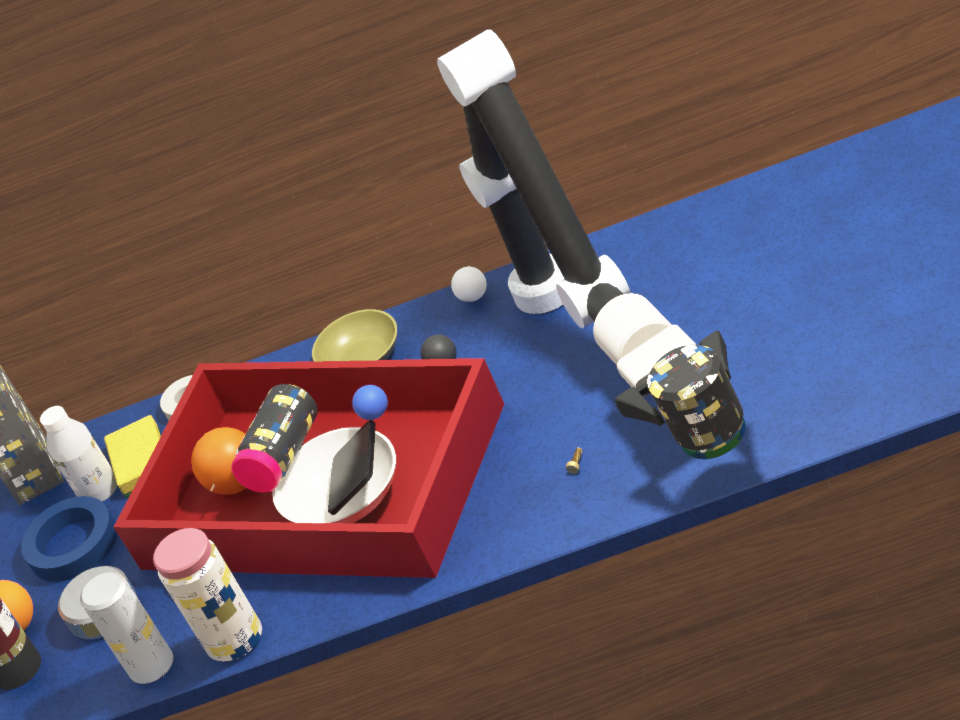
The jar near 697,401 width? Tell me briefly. The jar near 697,401 measures 0.08 meters across.
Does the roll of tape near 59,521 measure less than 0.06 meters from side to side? no
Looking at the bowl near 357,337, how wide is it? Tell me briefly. A gripper closing on the bowl near 357,337 needs an opening of about 0.06 meters.
